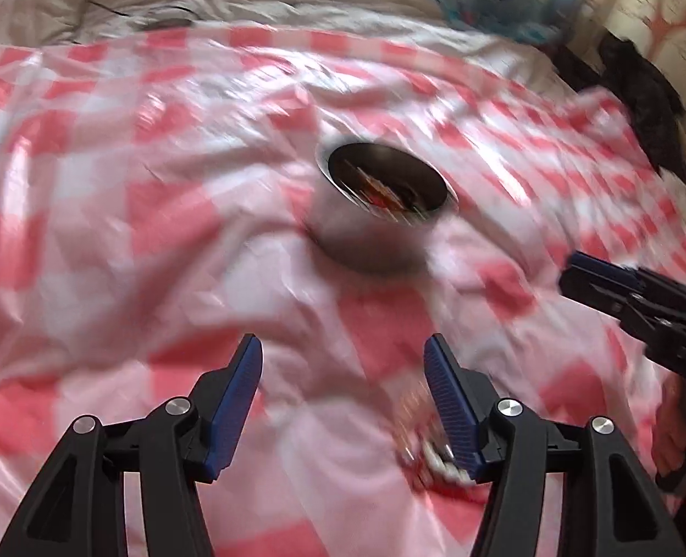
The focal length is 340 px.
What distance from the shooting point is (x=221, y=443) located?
2.83 inches

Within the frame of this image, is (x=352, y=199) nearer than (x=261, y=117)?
Yes

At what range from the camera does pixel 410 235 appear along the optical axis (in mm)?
202

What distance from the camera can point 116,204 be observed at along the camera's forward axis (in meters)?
0.167

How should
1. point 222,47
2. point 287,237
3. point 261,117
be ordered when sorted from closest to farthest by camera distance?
point 287,237, point 261,117, point 222,47

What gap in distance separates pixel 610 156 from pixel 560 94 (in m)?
0.255

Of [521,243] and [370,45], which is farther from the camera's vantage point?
[370,45]

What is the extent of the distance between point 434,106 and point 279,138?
271 mm

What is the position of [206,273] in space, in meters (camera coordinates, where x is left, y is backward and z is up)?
(0.076, -0.179, 0.002)

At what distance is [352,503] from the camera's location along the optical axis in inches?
5.41

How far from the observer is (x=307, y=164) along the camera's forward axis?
0.270m

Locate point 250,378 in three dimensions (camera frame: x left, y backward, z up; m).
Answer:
(0.030, -0.106, -0.033)

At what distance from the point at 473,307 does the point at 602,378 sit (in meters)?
0.125

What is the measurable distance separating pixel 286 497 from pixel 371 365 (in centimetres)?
8.4

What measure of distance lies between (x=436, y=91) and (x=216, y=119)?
0.351 metres

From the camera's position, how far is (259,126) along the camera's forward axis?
246mm

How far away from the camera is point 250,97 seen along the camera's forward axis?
27.8 cm

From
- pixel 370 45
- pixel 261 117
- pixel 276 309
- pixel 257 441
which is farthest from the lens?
pixel 370 45

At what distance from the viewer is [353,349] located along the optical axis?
182mm

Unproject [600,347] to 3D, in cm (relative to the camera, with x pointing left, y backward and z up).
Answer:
(-21.3, -21.9, -6.1)

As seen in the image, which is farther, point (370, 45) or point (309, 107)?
point (370, 45)

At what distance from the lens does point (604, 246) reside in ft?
1.161

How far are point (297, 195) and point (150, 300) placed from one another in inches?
5.15
